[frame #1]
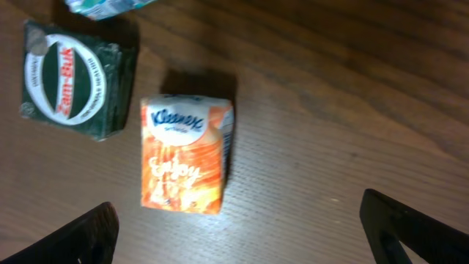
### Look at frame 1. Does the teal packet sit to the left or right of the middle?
left

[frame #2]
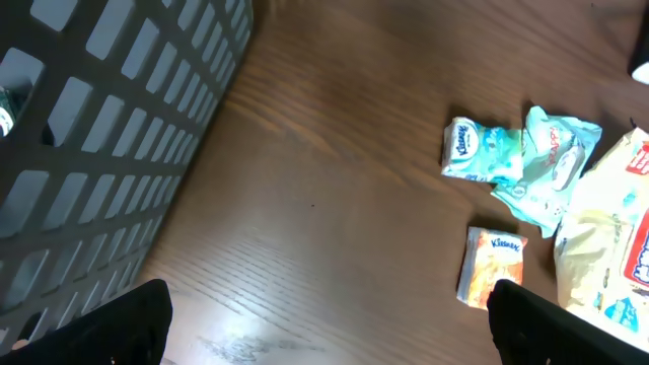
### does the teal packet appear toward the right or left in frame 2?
right

